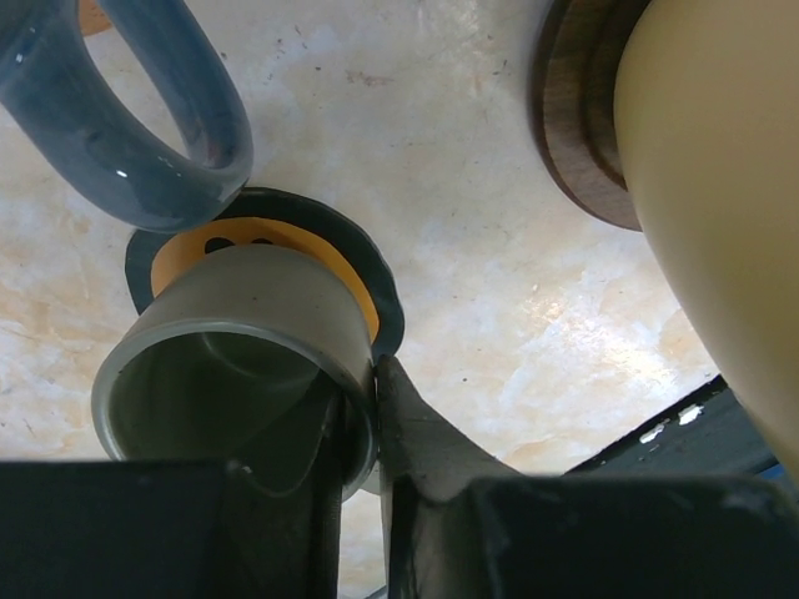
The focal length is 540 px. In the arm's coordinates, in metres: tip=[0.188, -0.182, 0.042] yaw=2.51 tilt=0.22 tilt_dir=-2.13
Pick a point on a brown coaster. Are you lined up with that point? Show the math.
Brown coaster: at (572, 119)
Spot straight below the gripper: (365, 309)
Error right in the image: about 0.050 m
Error up in the image: about 0.062 m
Image right, in the arm's axes = (cos(yaw), sin(yaw)) = (cos(2.51), sin(2.51)) = (-0.807, 0.590)
Image up, in the arm's axes = (-sin(yaw), cos(yaw)) = (-0.590, -0.807)
Move = error right * image right + error up * image up = 0.050 * (-0.807, 0.590) + 0.062 * (-0.590, -0.807) = (-0.077, -0.021) m
New position = tip + move = (0.188, -0.182) + (-0.077, -0.021) = (0.111, -0.203) m
Length of the move = sqrt((-0.077)^2 + (-0.021)^2) = 0.080 m
Lined up (within 0.02 m)? 0.080 >= 0.02, so no
